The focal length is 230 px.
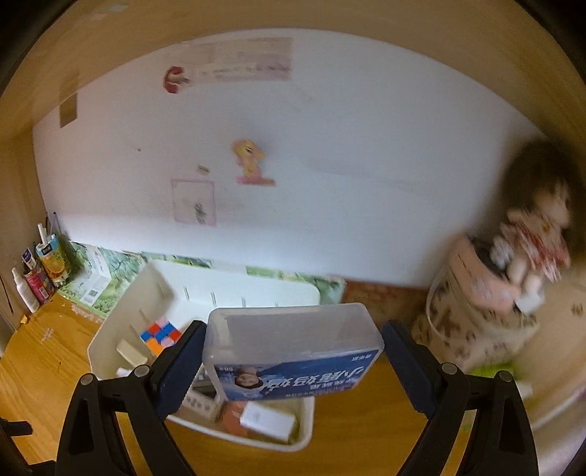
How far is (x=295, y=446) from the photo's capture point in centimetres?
16.4

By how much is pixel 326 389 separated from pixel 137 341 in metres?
0.356

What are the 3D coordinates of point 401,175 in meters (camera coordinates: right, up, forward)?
(0.130, 0.103, 0.244)

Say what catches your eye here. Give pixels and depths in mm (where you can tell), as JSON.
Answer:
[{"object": "doll", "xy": [531, 234]}, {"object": "white bin", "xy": [125, 330], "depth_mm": 280}, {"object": "patterned bag", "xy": [476, 315], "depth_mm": 213}, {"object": "clear plastic box", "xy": [293, 344]}]

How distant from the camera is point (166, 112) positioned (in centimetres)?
21.3

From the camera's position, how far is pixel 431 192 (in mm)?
250

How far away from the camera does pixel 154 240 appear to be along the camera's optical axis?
1.102 ft

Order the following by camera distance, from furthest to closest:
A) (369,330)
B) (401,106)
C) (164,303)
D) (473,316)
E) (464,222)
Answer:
(164,303) > (464,222) > (473,316) > (401,106) > (369,330)

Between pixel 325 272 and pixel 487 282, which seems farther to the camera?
pixel 325 272

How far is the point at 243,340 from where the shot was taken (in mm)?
98

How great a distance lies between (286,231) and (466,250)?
25.7 centimetres

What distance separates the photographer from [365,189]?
261 mm

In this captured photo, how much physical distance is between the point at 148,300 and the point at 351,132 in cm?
42.1

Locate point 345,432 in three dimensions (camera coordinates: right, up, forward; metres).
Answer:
(0.068, -0.239, 0.239)

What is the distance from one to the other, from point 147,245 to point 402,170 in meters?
0.420

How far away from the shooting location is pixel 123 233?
13.12 inches

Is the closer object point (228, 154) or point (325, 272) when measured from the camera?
point (228, 154)

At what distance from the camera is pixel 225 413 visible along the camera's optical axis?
9.29 inches
